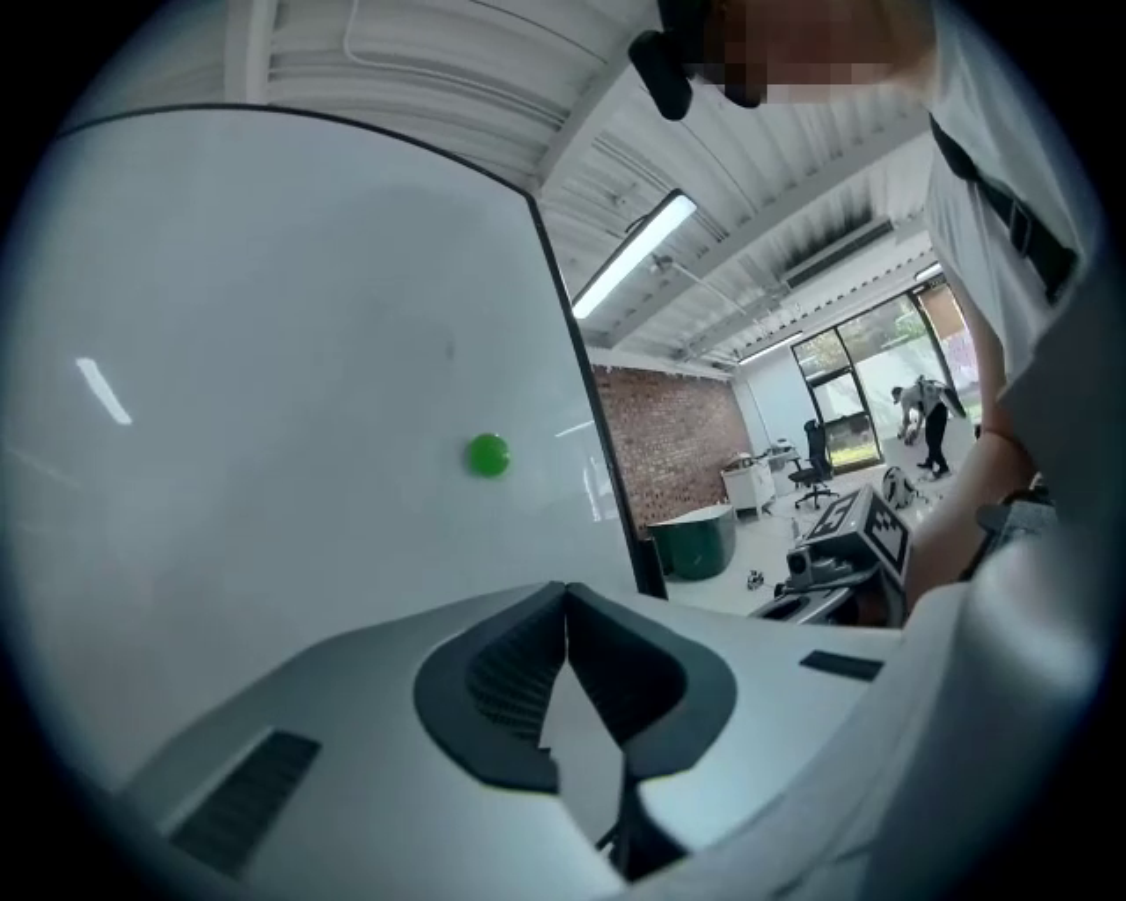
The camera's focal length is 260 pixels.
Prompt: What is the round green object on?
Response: The round green object is on a whiteboard.

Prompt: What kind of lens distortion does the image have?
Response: Strong fisheye distortion with dark corners.

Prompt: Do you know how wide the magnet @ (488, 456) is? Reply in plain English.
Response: The estimated width of the magnet @ (488, 456) is 36 millimetres.

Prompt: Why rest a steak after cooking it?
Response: Resting a steak helps it keep more of its juices when it is cut.

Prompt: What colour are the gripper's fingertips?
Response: The gripper's fingertips are black.

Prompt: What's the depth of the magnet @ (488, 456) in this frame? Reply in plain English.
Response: The camera is separated from the magnet @ (488, 456) by 207 millimetres.

